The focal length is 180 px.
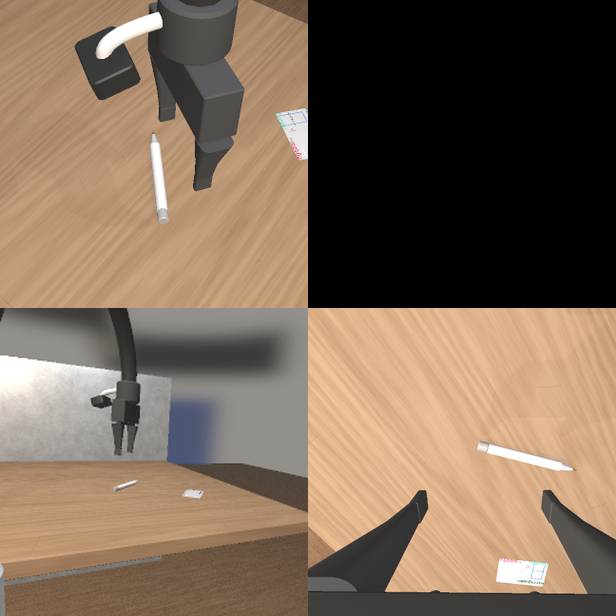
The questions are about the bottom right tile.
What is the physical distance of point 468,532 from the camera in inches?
11.83

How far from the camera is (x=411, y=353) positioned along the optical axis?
0.768 feet

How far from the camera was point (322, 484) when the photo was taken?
1.018 ft

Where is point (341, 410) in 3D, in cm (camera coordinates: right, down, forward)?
(-16.8, -7.3, 27.0)

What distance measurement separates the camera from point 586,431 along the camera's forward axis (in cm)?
22.8

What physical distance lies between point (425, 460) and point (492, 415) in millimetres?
120

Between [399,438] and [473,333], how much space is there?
0.169 metres

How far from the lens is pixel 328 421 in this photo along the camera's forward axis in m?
0.277

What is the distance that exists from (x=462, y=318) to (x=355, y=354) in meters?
0.144

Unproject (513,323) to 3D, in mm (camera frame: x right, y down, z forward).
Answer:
(62, -165, 207)

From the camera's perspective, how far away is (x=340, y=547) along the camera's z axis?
0.345 metres

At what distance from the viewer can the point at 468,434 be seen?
25.3 cm

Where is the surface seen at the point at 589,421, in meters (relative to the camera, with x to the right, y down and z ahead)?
(0.173, -0.054, 0.224)

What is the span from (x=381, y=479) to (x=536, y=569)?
304mm

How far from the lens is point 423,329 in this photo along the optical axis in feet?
0.735

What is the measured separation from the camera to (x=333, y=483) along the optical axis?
0.307m
